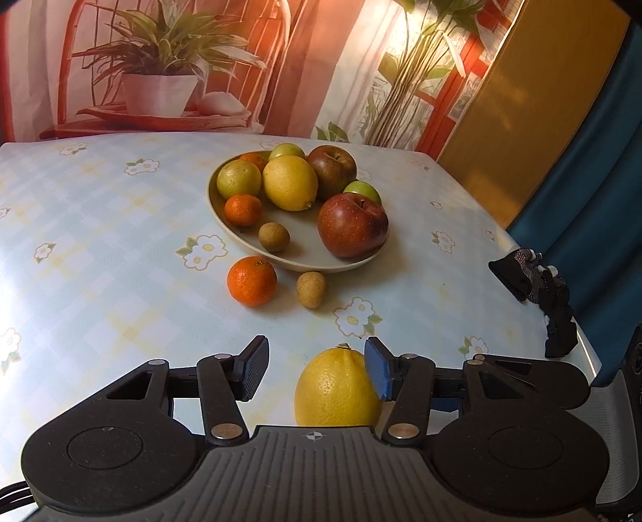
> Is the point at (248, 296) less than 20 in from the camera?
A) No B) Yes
B) Yes
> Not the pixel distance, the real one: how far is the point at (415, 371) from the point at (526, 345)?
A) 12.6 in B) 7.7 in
A) 12.6 in
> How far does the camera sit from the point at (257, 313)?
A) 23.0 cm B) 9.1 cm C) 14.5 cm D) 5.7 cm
A) 23.0 cm
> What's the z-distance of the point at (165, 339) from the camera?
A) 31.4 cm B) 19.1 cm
B) 19.1 cm
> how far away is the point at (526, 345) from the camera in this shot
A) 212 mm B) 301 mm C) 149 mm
B) 301 mm
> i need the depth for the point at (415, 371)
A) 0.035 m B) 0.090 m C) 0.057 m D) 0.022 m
B) 0.090 m
